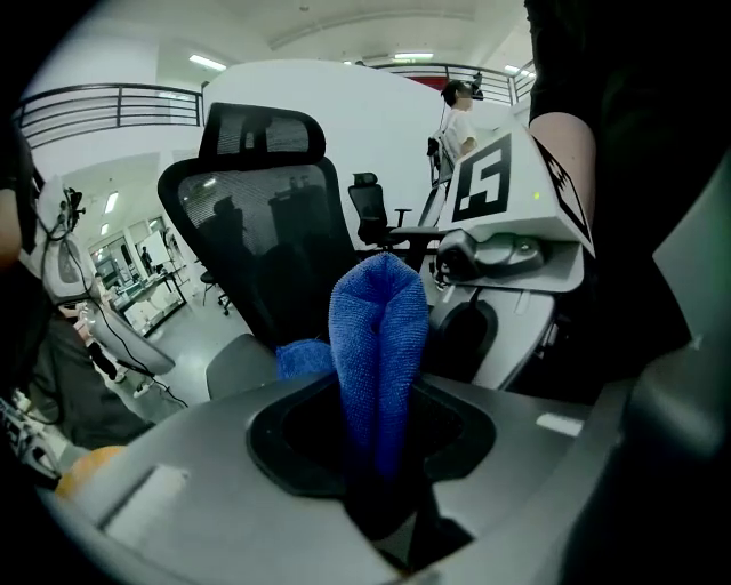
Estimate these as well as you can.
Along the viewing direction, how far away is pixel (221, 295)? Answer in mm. 1938 mm.
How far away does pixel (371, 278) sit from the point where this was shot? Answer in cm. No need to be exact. 9 cm.
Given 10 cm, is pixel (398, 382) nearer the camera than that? Yep.
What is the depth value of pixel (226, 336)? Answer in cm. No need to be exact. 131 cm.
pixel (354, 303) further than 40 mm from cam Yep.
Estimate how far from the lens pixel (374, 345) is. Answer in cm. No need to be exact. 8 cm.
